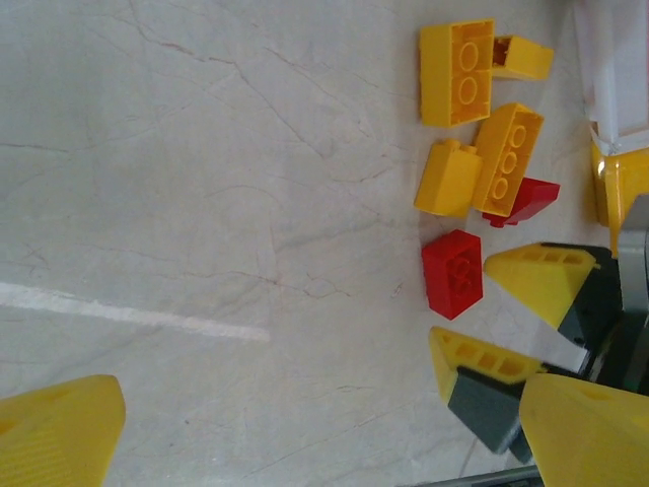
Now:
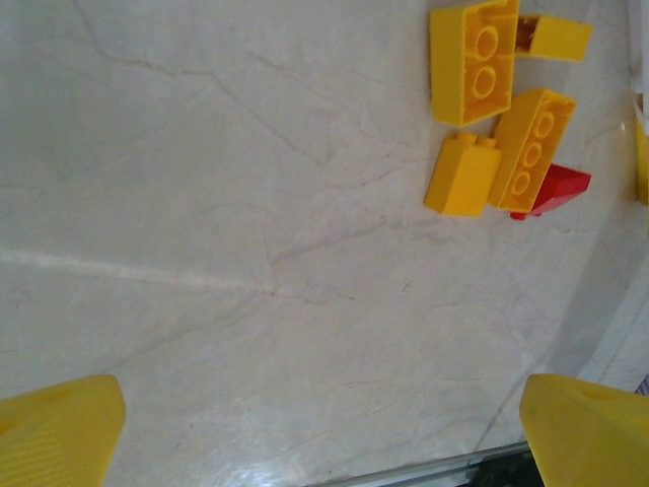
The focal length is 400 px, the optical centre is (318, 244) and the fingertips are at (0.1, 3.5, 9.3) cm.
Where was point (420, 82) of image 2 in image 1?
[411, 90]
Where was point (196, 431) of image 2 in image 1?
[191, 430]
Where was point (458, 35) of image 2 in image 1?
[446, 45]
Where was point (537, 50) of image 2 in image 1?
[511, 65]
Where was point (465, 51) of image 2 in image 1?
[452, 60]
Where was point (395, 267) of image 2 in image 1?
[388, 266]
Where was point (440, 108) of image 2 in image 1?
[429, 113]
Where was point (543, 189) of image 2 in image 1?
[519, 195]
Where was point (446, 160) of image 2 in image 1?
[434, 163]
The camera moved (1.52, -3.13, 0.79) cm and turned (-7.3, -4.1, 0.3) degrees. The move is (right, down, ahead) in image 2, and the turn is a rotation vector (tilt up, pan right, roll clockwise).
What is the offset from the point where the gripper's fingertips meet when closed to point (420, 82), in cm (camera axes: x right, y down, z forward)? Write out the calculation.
Match in image 1: (411, 90)
Lens distortion: small
Corrected for the turn = (411, 90) rotated by (7.3, 4.1, -0.3) degrees = (448, 24)
Shift in y = 24 - 82 = -58 px
Pixels from centre = 24 - 244 = -220 px
Depth = (focal length · move down - pixels from centre · move ahead) / shift = (400 · (-3.13) - (-220) · 0.79) / (-58) = (-1252 - (-173.8)) / (-58) = -1078.2 / (-58) = 18.6 cm
Right of the camera = (x - centre x) · depth / focal length = (420 - 318) · 18.6 / 400 = 4.7 cm
Down from the camera = (y - centre y) · depth / focal length = (82 - 244) · 18.6 / 400 = -7.5 cm
From the fingertips = (right, down, depth) - fingertips = (4.7, -7.5, 18.6) - (0.1, 3.5, 9.3) = (4.6, -11.0, 9.3) cm
Would the fingertips close on that exact spot? no
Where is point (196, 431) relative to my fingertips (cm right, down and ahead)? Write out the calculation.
Match in image 1: (191, 430)
Lens distortion: small
Corrected for the turn = (191, 430) rotated by (7.3, 4.1, -0.3) degrees = (228, 369)
Shift in y = 369 - 431 = -62 px
Pixels from centre = 369 - 244 = 125 px
Depth = (focal length · move down - pixels from centre · move ahead) / shift = (400 · (-3.13) - 125 · 0.79) / (-62) = (-1252 - 98.75) / (-62) = -1350.75 / (-62) = 21.8 cm
Right of the camera ≈ -6.8 cm
Down from the camera ≈ 10.3 cm
From the fingertips = (right, down, depth) - fingertips = (-6.8, 10.3, 21.8) - (0.1, 3.5, 9.3) = (-6.9, 6.8, 12.5) cm
Would the fingertips close on that exact spot? no
